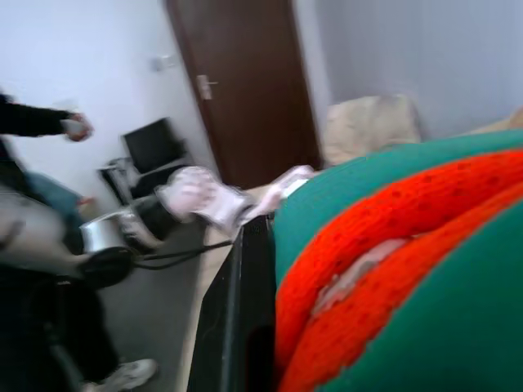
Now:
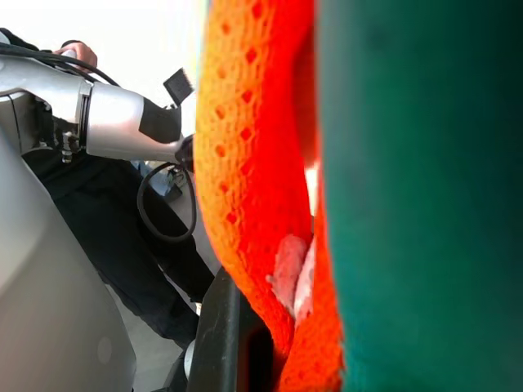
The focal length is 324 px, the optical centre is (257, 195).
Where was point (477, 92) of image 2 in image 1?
out of view
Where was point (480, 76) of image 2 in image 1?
out of view
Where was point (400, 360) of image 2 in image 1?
out of view
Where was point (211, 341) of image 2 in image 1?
on the gripper
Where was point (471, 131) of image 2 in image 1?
out of view
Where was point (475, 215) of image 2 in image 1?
out of view
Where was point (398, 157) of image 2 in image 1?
out of view
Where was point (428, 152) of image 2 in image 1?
out of view
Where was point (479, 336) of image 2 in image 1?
out of view
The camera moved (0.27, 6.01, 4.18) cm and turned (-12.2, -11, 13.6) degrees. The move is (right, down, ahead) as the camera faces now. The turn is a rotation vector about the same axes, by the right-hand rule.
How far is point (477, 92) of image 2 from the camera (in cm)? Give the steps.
In image 1: out of view, so can't triangulate
Depth by eye ≈ 4.0 cm
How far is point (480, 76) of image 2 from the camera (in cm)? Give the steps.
In image 1: out of view, so can't triangulate
Depth by eye ≈ 3.9 cm
